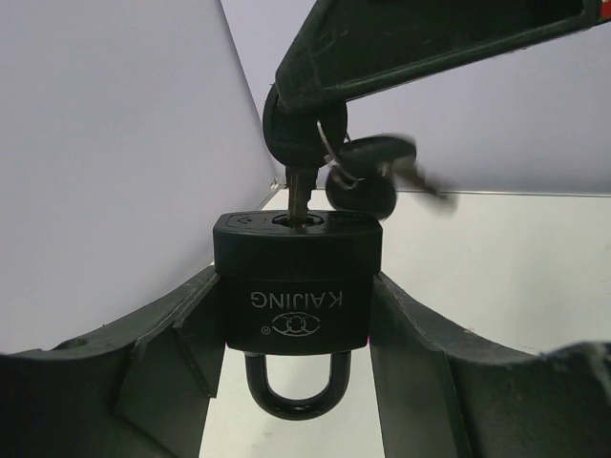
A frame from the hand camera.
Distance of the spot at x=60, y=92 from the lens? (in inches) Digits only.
17.9
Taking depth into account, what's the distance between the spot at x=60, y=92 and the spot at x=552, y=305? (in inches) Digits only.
25.1
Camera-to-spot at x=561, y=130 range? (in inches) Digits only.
22.9
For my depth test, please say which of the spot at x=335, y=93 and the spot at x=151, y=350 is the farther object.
spot at x=335, y=93
